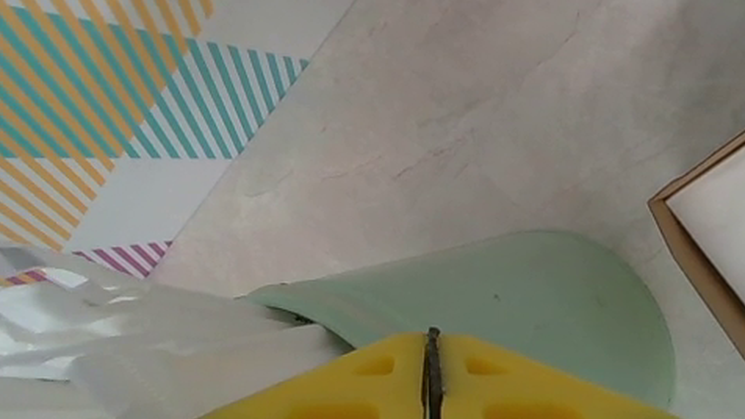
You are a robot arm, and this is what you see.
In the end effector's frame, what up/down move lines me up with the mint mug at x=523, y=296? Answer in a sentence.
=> For the arm to point straight at the mint mug at x=523, y=296, its up/down shift in the gripper frame is 54 millimetres down.
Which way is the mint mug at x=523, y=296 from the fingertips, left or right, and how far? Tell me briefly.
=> From here, 29 millimetres right.
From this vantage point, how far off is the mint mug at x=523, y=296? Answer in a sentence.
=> The camera is 187 millimetres from the mint mug at x=523, y=296.
